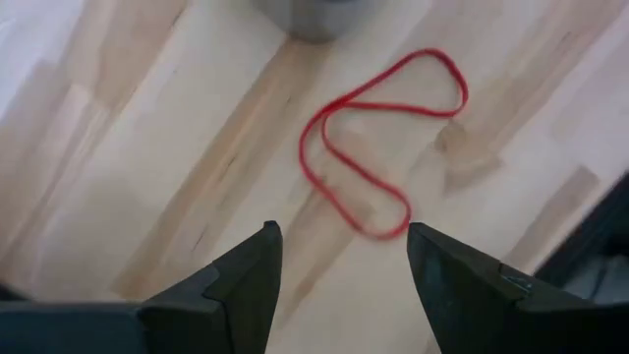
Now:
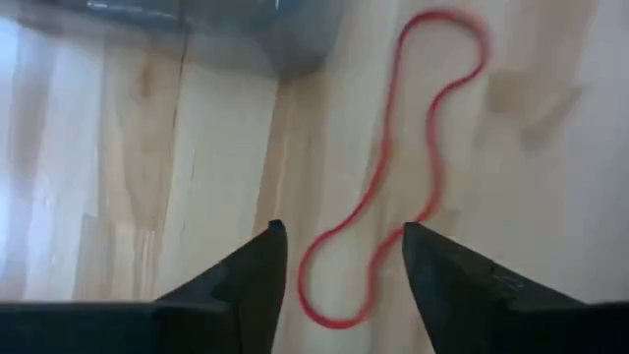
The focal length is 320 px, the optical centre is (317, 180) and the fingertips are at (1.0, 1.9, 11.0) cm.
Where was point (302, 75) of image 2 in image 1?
[309, 42]
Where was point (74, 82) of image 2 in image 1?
out of view
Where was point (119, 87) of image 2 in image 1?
out of view
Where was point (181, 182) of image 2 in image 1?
[154, 81]
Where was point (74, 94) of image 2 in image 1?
out of view
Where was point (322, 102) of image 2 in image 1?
[314, 74]
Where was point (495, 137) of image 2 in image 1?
[426, 173]
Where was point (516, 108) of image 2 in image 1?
[451, 156]
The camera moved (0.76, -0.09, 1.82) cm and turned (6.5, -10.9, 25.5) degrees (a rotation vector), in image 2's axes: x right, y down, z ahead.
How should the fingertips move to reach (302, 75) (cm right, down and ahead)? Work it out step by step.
Same point in image 1: (309, 42)
Lens distortion: small
Without the rotation = (309, 42) rotated by (-6.5, 10.9, -25.5) degrees = (319, 86)
Shift in x = 319 - 302 = 17 px
Pixels from centre = 319 - 317 = 2 px
Depth = (focal length * move right - pixels from centre * move ahead) / shift = (320 * 0.76 - 2 * 1.82) / 17 = (243.2 - 3.64) / 17 = 239.56 / 17 = 14.1 cm
Right of the camera = (x - centre x) * depth / focal length = (302 - 317) * 14.1 / 320 = -0.7 cm
Down from the camera = (y - centre y) * depth / focal length = (75 - 180) * 14.1 / 320 = -4.6 cm
From the fingertips = (right, down, depth) - fingertips = (-0.7, -4.6, 14.1) - (1.0, 1.9, 11.0) = (-1.7, -6.5, 3.1) cm
Would closing now pinch that exact spot? no
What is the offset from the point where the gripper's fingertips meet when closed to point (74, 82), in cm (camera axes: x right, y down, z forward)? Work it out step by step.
Same point in image 1: out of view, so can't triangulate
Depth by eye ≈ 15.4 cm
Right of the camera ≈ -11.9 cm
Down from the camera ≈ -4.8 cm
From the fingertips = (right, down, depth) - fingertips = (-11.9, -4.8, 15.4) - (1.0, 1.9, 11.0) = (-12.9, -6.7, 4.4) cm
Would closing now pinch that exact spot? no
